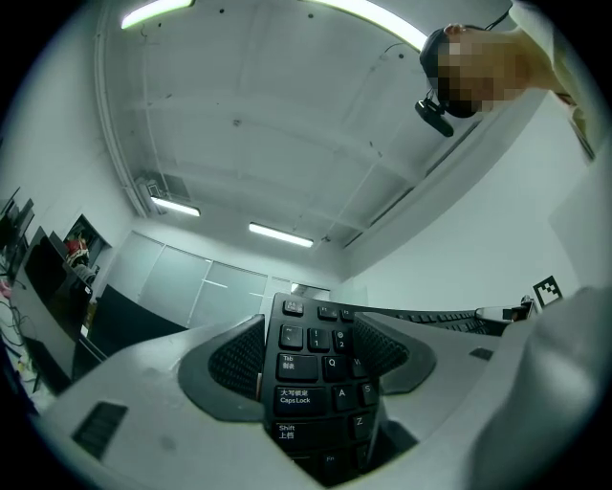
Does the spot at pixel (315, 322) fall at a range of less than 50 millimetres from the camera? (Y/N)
N
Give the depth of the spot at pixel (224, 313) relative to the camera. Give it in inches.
approx. 85.1 inches
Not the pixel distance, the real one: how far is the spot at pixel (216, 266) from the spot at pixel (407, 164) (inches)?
approx. 150.8 inches
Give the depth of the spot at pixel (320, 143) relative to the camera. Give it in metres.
approx. 1.842 metres
